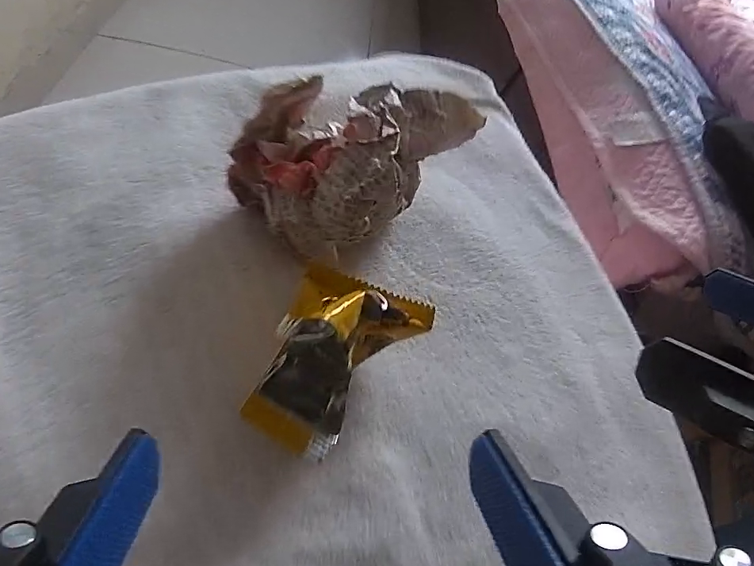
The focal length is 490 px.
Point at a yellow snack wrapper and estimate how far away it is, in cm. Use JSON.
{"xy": [339, 320], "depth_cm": 14.1}
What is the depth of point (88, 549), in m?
0.070
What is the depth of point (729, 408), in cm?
8.3
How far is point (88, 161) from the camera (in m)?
0.188
